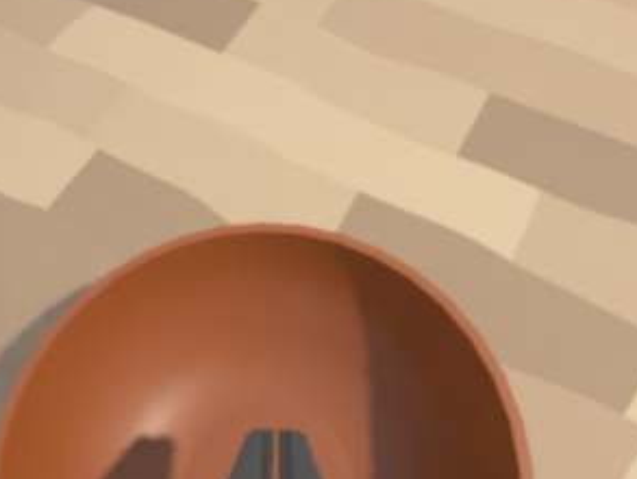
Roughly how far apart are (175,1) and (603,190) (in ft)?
0.67

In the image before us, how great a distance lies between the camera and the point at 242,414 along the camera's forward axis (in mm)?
206

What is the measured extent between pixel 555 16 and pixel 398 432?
0.634 ft

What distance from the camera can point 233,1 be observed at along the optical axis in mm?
303

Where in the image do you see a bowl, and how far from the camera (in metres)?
(177, 419), 0.205 metres

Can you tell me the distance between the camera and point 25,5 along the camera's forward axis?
0.31m

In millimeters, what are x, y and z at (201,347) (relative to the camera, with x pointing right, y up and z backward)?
(-39, -36, -208)

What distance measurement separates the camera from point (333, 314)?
20.4 cm

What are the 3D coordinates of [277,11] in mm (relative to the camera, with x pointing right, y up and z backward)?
(-19, 102, -299)

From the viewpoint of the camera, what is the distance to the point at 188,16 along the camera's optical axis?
0.985 feet

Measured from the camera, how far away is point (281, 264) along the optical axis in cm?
19.8

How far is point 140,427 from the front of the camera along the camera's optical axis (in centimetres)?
19.9

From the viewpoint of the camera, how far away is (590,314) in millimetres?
223
